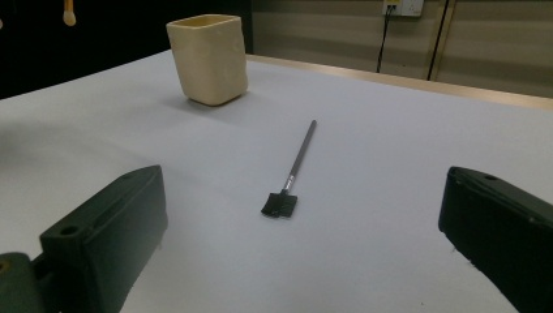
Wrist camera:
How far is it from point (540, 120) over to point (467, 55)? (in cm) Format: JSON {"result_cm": 114.0}
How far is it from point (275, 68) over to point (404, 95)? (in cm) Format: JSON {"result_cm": 24.4}
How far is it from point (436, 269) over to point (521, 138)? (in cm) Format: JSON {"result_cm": 21.3}
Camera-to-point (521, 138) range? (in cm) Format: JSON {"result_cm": 29.7}
